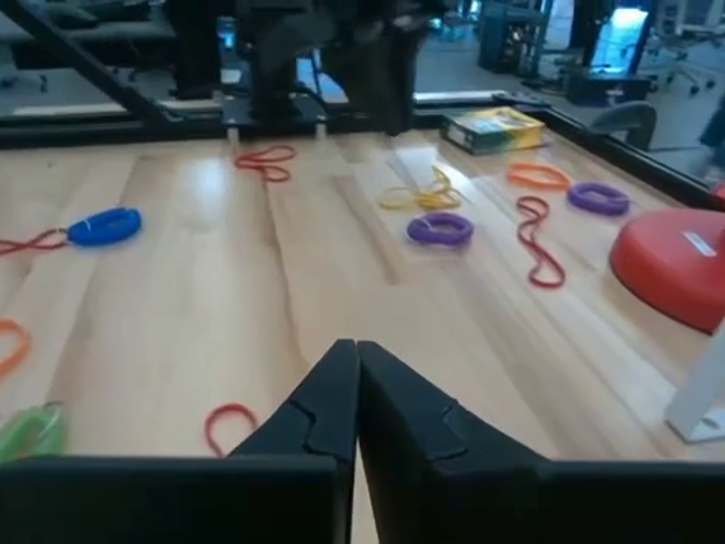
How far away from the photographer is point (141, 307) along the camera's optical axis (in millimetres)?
308

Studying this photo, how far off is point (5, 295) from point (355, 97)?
289 millimetres

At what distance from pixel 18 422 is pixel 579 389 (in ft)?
0.95

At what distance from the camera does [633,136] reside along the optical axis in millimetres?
618

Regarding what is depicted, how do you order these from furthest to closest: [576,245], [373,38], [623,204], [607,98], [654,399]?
[607,98], [623,204], [576,245], [373,38], [654,399]

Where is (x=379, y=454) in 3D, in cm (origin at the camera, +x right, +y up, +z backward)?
(0.3, -3.0, -8.1)

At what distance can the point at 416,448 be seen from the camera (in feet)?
0.21

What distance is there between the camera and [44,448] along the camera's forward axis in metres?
0.21

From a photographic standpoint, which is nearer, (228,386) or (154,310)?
(228,386)

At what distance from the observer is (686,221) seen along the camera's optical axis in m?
0.40

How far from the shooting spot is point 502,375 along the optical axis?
0.28 meters

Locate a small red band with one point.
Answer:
(233,426)

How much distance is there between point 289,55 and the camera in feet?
1.04

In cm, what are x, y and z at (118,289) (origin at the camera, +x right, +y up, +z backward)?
(-16.8, -1.2, -32.3)

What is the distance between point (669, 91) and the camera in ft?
13.74

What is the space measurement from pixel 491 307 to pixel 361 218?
147mm

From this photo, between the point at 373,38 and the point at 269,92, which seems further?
the point at 269,92

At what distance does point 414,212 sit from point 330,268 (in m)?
0.12
